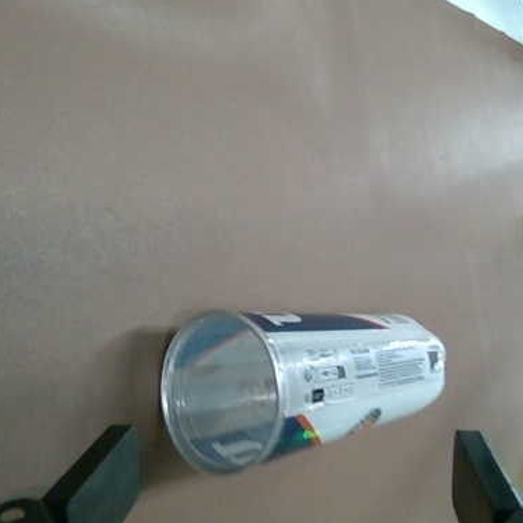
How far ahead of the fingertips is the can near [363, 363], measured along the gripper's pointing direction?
0.144 metres
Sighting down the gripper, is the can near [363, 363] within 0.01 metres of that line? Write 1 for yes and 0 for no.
0
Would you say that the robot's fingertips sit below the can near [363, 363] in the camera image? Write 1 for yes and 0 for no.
1
